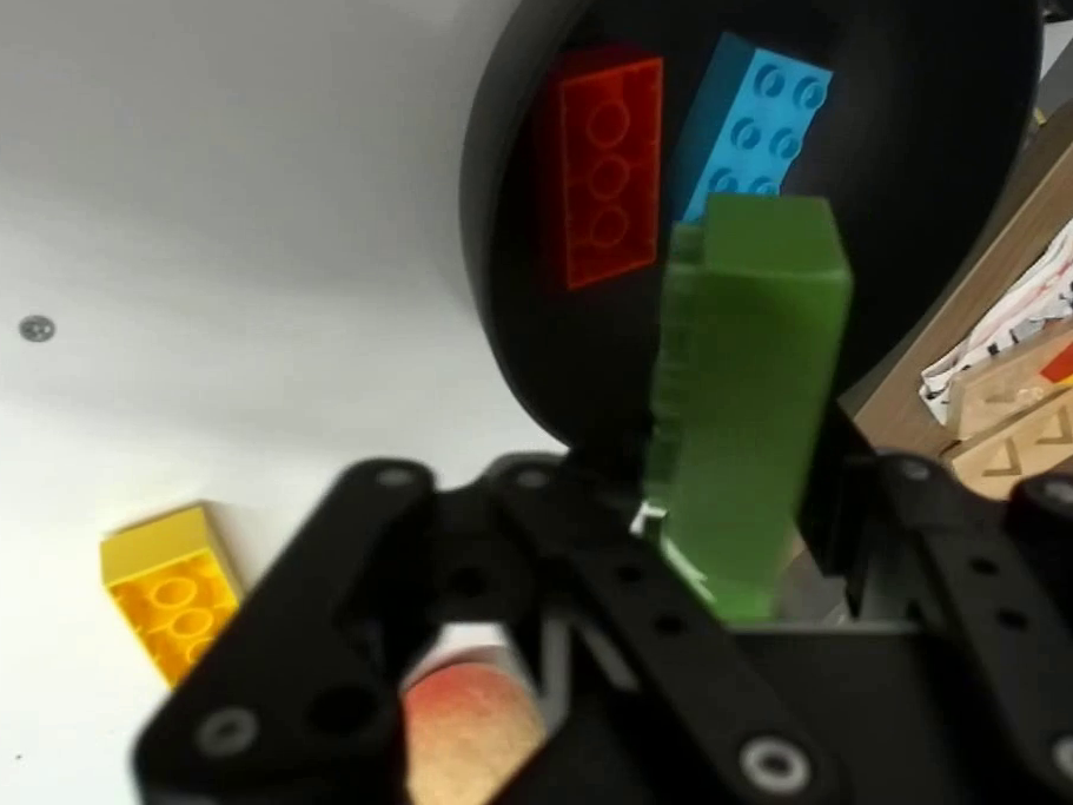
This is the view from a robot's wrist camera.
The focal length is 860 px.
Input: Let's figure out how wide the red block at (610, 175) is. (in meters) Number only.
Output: 0.035
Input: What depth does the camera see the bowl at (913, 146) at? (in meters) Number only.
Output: 0.257
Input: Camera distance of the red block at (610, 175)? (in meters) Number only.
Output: 0.237
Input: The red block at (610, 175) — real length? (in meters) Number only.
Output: 0.064
